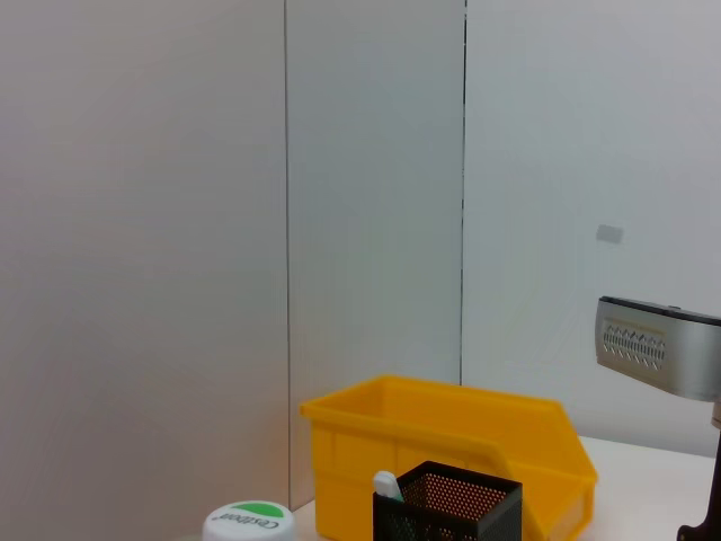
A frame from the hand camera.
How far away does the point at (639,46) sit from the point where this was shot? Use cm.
84.9 cm.

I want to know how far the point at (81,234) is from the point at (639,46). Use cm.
71.0 cm.

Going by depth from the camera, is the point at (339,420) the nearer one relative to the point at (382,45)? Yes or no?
Yes.

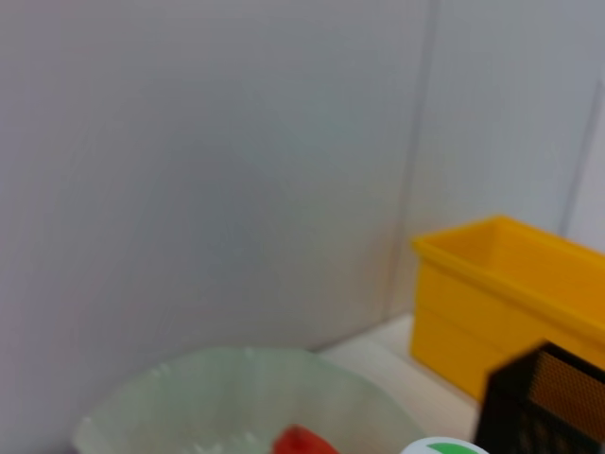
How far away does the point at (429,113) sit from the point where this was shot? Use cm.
52.3 cm.

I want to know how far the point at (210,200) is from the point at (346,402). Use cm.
17.3 cm.

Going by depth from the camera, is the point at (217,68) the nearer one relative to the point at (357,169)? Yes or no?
Yes.

